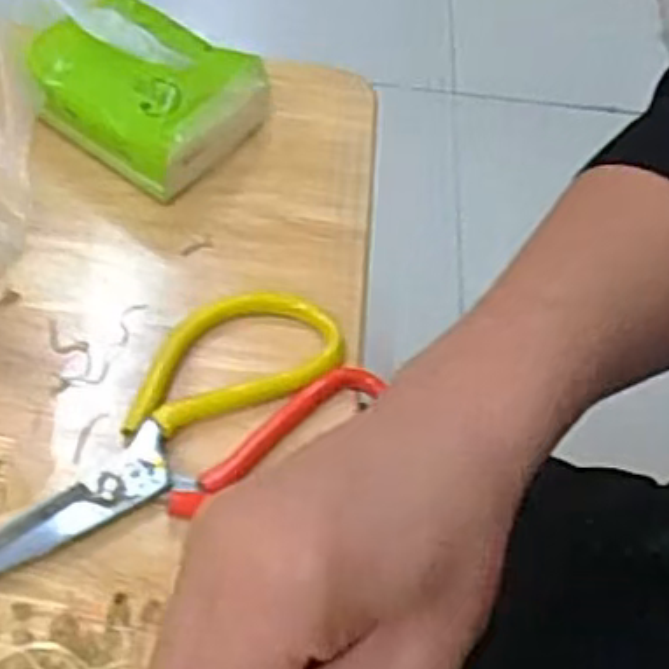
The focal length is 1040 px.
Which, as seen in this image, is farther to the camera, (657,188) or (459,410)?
(657,188)

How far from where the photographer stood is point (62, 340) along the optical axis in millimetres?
466

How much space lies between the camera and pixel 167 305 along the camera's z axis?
19.16 inches

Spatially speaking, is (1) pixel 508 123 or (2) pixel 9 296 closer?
(2) pixel 9 296

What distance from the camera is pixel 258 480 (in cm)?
30.7

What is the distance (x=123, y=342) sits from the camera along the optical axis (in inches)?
18.56

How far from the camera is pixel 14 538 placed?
407 mm

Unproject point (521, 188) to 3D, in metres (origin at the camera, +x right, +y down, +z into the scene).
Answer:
(0.244, -0.193, 1.384)

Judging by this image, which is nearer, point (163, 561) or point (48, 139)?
point (163, 561)

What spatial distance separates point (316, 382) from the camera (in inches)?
18.28

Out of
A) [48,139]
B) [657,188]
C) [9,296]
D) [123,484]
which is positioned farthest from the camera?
[48,139]

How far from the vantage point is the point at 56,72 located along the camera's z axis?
0.50 metres

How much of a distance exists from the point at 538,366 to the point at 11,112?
0.742 feet

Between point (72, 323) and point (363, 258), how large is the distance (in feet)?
0.47

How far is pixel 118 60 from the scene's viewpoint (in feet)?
1.63

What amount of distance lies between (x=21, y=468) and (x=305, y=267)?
167 mm

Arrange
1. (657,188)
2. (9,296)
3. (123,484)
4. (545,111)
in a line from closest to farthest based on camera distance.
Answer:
(657,188) < (123,484) < (9,296) < (545,111)

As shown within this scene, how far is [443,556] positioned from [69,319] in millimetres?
245

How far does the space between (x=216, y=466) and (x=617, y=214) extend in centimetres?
19.5

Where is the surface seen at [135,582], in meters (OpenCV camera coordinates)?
(-0.079, 0.099, 0.416)

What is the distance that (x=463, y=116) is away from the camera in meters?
1.33

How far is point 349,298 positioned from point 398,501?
0.22m

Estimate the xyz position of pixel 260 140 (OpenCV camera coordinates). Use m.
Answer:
(-0.039, -0.103, 0.545)
